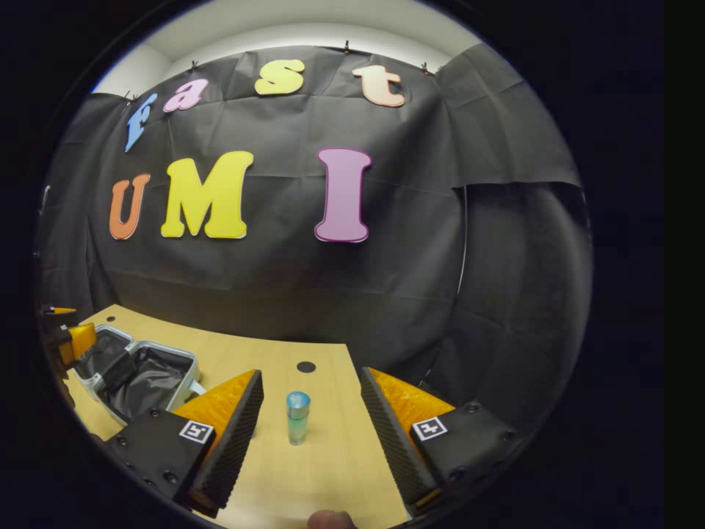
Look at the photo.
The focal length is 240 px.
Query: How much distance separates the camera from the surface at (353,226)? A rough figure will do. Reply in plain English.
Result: The distance between the camera and the surface at (353,226) comes out to 752 mm.
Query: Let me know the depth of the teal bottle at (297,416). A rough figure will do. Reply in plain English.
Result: Seen from the camera, the teal bottle at (297,416) lies at a depth of 306 mm.
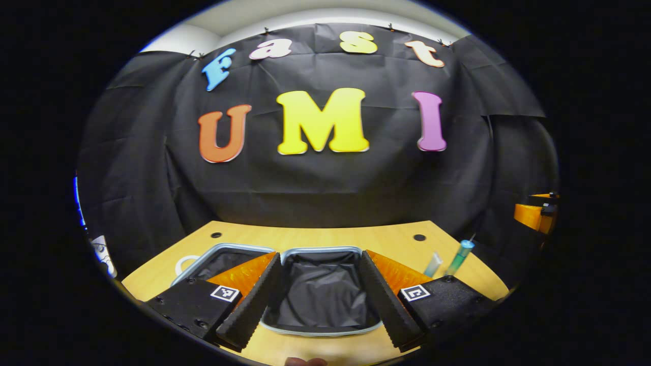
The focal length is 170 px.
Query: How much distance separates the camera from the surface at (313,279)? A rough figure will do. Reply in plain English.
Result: The distance between the camera and the surface at (313,279) comes out to 358 mm.
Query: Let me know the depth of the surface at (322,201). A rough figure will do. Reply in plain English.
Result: Seen from the camera, the surface at (322,201) lies at a depth of 632 mm.
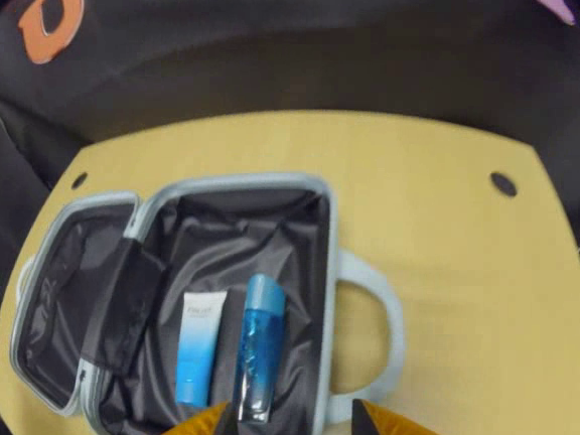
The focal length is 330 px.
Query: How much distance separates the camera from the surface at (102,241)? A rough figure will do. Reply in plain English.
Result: The distance between the camera and the surface at (102,241) comes out to 384 mm.
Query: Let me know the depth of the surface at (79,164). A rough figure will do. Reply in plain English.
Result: Seen from the camera, the surface at (79,164) lies at a depth of 583 mm.
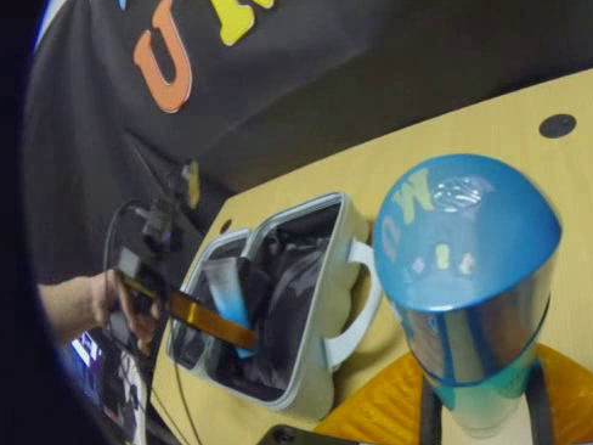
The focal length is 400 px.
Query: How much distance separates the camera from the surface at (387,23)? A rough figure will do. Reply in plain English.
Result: The distance between the camera and the surface at (387,23) comes out to 618 mm.
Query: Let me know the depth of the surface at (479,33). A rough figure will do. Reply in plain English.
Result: Seen from the camera, the surface at (479,33) lies at a depth of 562 mm.
